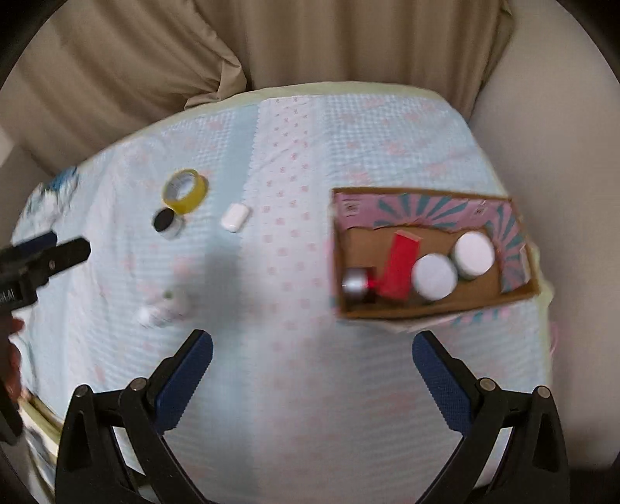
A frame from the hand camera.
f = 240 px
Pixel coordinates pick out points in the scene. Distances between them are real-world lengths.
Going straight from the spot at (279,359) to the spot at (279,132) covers 18.6 inches.
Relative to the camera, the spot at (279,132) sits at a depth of 19.2 inches.
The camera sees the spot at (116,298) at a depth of 15.5 inches.
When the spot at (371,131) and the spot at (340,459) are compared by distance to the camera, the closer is the spot at (340,459).
